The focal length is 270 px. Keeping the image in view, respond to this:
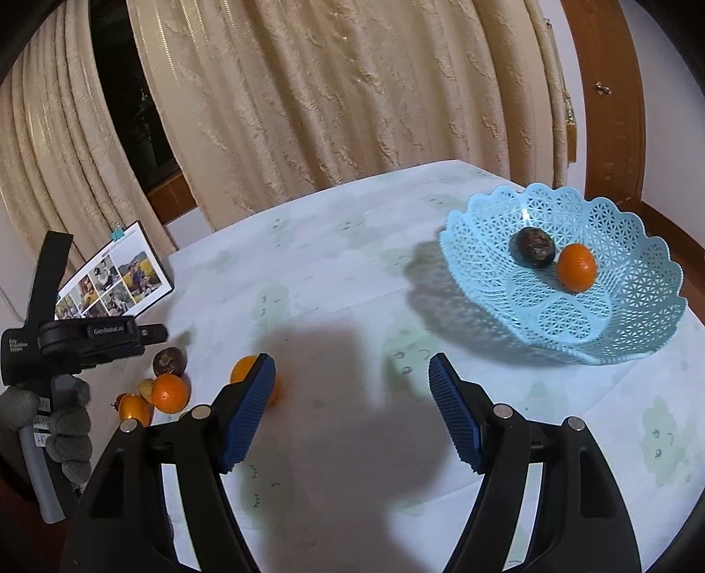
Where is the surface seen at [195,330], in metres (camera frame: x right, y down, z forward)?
(-0.187, 0.049, 0.289)

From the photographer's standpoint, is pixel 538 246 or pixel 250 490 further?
pixel 538 246

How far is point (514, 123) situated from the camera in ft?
2.004

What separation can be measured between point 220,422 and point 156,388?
0.182 meters

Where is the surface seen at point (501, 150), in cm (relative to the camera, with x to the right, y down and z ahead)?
(45.6, -42.0, 64.3)

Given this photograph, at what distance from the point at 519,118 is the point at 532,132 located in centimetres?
5.7

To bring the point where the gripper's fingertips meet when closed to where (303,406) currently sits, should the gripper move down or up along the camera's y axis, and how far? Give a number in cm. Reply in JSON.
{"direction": "down", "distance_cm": 4.6}

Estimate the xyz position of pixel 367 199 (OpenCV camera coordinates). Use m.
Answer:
(0.029, -0.147, 0.426)

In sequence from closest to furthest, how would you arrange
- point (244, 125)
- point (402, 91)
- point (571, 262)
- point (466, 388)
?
1. point (466, 388)
2. point (571, 262)
3. point (244, 125)
4. point (402, 91)

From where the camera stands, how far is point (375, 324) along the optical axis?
0.221m

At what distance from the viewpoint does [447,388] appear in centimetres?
9.0

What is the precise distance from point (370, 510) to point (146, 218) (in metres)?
0.826

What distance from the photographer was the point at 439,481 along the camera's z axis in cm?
11.6

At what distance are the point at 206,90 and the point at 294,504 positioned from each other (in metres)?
0.780

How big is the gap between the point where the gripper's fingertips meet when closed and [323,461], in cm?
7.3

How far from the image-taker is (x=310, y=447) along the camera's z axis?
153 millimetres

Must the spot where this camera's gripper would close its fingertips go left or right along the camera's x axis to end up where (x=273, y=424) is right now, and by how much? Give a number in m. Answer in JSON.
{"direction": "left", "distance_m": 0.056}

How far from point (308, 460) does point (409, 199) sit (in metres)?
0.368

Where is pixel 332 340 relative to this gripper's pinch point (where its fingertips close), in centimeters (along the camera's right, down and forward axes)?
(-1.6, 0.5, 9.2)

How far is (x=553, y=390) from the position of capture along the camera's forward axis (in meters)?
0.129

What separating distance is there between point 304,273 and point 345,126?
0.533 meters

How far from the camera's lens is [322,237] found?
37.1 centimetres

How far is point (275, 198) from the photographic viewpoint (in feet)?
2.002

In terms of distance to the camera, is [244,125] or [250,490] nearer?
[250,490]

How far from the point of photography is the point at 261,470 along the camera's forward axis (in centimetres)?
14.5

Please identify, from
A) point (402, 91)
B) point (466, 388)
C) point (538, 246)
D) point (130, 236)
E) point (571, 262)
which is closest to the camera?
point (466, 388)

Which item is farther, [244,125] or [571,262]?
[244,125]
